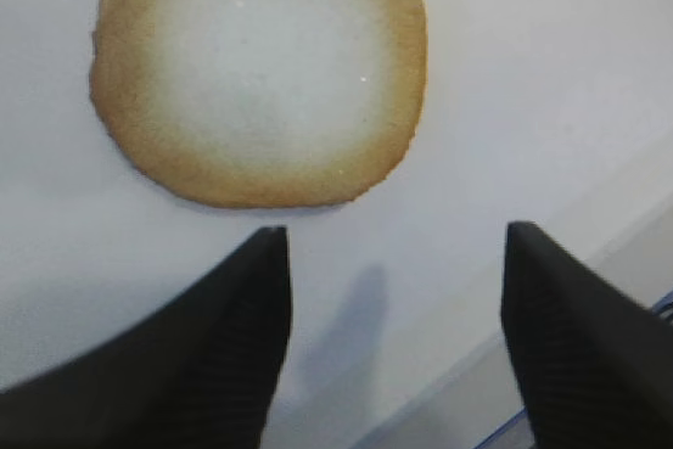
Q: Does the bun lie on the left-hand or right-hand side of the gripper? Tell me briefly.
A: I'd say left.
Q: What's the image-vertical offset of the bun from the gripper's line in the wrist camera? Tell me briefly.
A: 0.035m up relative to the gripper axis.
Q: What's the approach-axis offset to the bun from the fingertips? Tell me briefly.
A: Close to 0.069m.
